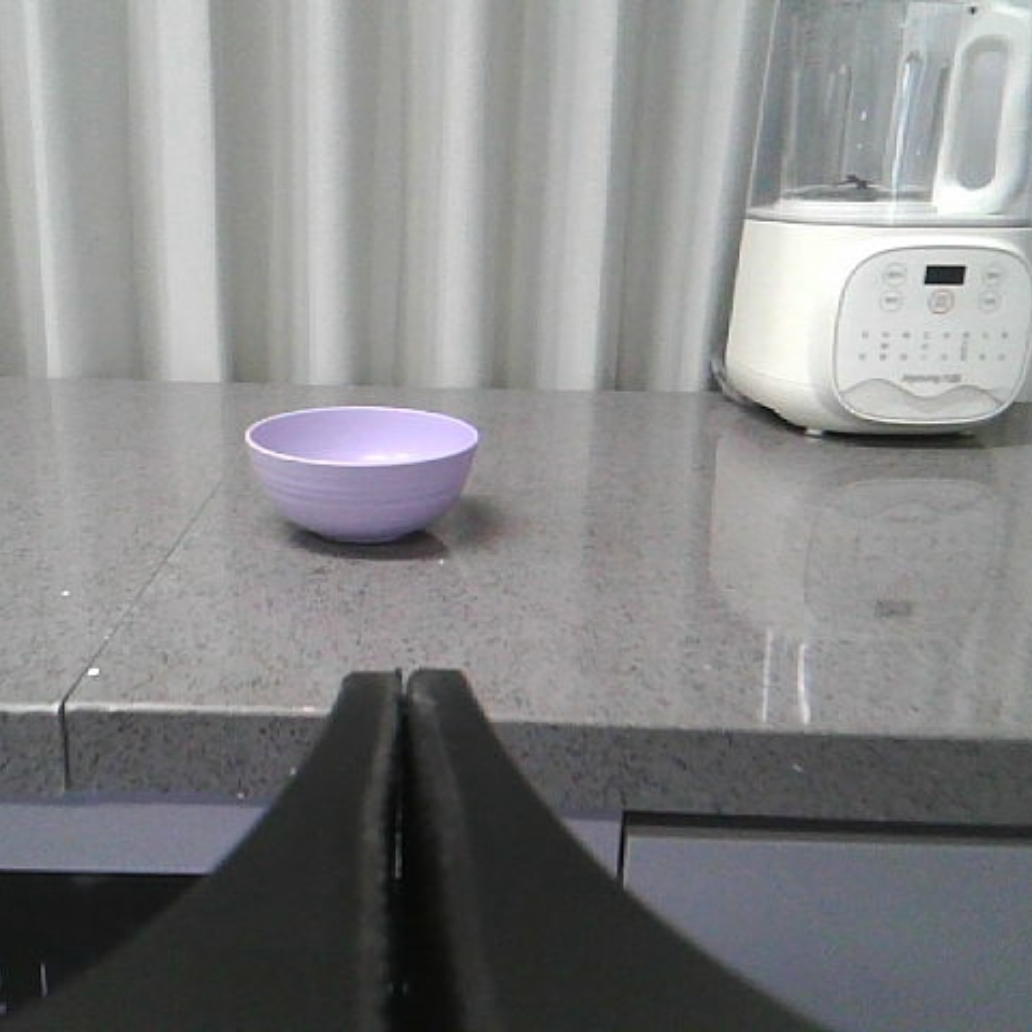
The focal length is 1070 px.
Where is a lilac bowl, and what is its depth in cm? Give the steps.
Position in the image: (353, 474)
Opposite edges: (256, 475), (467, 475)
Apparent span = 467 - 256 = 211 px
Physical span ≈ 11.4 cm
Depth = focal length * physical span / apparent span = 1070 * 11.4 / 211 = 57.8 cm
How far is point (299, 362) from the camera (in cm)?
104.3
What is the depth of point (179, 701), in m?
0.42
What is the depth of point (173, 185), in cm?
99.1
